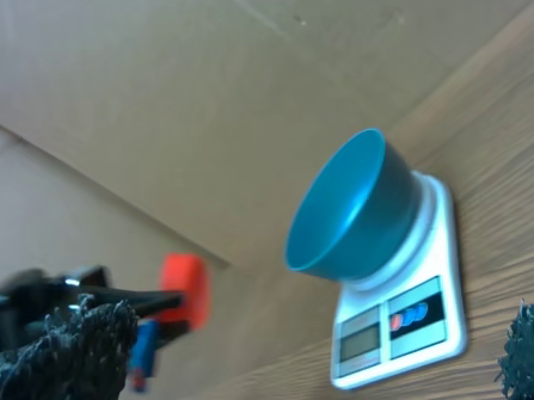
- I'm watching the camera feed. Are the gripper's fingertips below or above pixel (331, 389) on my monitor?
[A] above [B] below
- [A] above
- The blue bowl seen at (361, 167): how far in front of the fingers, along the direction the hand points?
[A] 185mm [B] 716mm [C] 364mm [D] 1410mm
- [C] 364mm
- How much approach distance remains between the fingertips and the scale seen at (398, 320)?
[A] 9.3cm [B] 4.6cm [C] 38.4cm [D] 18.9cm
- [D] 18.9cm
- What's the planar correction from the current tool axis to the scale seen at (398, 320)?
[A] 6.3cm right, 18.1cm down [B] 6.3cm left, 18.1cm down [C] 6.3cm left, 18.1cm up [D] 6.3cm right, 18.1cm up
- [A] 6.3cm right, 18.1cm down
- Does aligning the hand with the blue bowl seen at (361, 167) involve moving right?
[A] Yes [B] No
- [A] Yes
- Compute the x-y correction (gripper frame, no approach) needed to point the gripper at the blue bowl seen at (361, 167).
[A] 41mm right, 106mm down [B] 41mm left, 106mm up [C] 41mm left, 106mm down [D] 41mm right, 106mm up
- [A] 41mm right, 106mm down
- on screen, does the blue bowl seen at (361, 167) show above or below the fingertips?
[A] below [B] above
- [B] above
